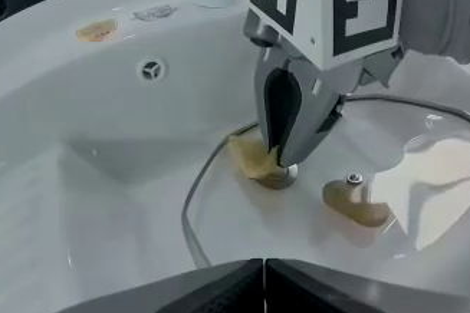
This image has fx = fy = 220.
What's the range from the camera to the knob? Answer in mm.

193

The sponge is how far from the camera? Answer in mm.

220

